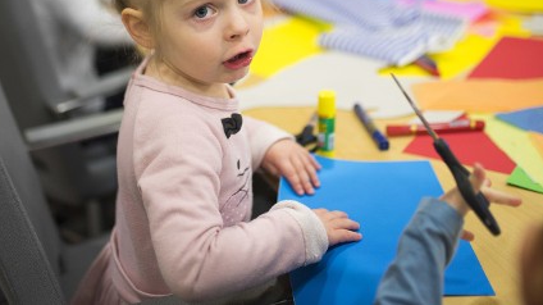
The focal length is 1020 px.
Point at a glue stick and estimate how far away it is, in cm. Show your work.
Pixel: (327, 121)
Edge pixels: (325, 151), (327, 90)
Span in the image = sqrt((327 - 325)**2 + (151 - 90)**2) = 61 px
Actual span ~ 8.5 cm
Distance from the camera = focal length * actual span / span in the image = 1020 * 8.5 / 61 = 142.1 cm
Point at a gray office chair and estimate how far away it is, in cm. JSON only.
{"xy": [24, 67], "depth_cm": 169.3}
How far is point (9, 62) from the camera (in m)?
1.691
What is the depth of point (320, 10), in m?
1.895
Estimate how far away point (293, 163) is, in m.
1.344
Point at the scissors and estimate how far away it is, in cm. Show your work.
Pixel: (457, 172)
Edge pixels: (393, 76), (497, 235)
Span in the image = sqrt((497 - 393)**2 + (235 - 76)**2) = 190 px
Actual span ~ 20.6 cm
Distance from the camera = focal length * actual span / span in the image = 1020 * 20.6 / 190 = 110.6 cm
